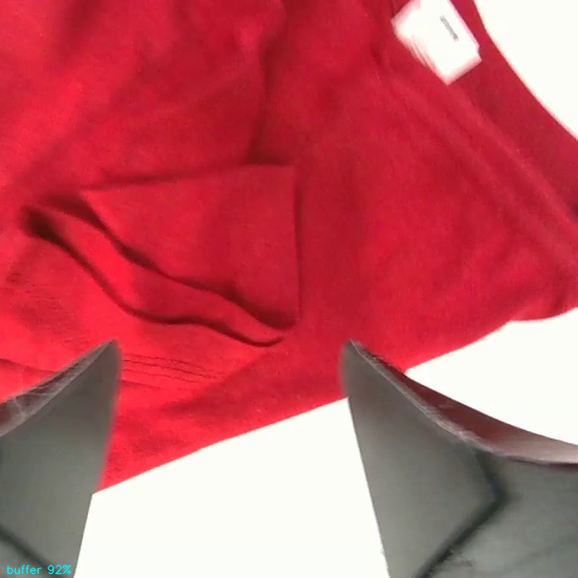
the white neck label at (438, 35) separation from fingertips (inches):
5.1
